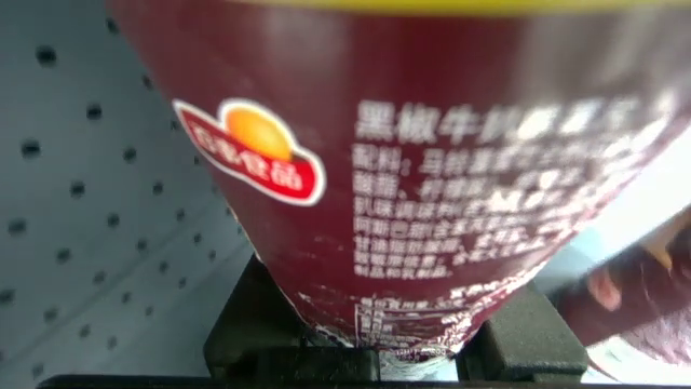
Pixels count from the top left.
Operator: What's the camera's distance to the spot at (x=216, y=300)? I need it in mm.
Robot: approx. 259 mm
